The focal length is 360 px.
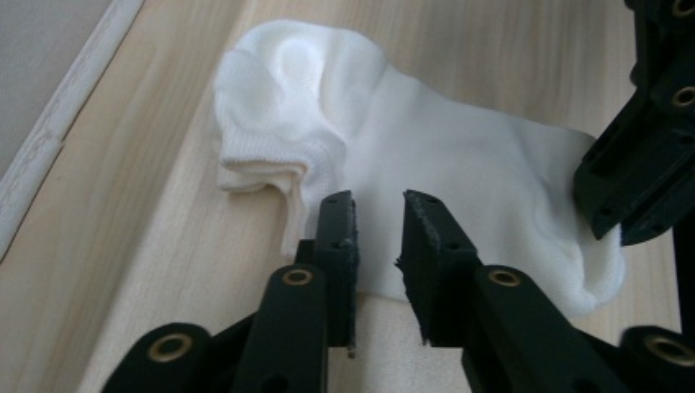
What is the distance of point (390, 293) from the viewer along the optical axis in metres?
0.125

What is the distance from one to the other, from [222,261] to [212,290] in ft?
0.033

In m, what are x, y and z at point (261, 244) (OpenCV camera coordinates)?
(-0.030, 0.017, 0.126)

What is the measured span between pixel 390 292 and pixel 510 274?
0.061 meters

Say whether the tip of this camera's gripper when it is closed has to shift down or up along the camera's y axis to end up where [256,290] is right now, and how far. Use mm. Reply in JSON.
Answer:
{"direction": "down", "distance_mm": 25}

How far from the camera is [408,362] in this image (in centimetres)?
12.2

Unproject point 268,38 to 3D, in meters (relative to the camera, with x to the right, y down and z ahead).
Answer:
(-0.027, -0.055, 0.122)

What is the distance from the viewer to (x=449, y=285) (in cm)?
7.3

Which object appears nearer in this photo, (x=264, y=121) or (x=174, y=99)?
(x=264, y=121)

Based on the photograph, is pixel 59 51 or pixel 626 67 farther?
pixel 626 67

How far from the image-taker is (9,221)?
11.2 cm

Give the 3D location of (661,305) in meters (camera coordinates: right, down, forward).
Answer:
(0.126, 0.044, 0.142)

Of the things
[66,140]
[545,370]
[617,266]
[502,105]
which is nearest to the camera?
[545,370]

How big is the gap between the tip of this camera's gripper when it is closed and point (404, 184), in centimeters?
1.7

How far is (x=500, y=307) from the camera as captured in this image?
0.060m

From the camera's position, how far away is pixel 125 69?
0.449 feet

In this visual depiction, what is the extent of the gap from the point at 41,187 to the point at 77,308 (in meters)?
0.044

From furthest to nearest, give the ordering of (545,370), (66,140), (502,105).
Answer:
1. (502,105)
2. (66,140)
3. (545,370)

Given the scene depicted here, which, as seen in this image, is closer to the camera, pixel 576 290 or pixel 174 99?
pixel 576 290

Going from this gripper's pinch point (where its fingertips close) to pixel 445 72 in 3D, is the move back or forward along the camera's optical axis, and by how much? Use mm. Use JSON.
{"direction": "forward", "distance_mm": 45}

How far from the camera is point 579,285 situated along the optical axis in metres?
0.101

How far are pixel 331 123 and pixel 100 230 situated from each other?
0.086 meters

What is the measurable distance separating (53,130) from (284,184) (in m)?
0.087

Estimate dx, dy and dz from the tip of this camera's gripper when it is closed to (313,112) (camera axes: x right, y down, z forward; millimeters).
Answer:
(-21, -35, 4)

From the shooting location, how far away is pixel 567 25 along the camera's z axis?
178mm

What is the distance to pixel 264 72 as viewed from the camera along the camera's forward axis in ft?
0.366

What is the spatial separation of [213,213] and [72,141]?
0.057 m
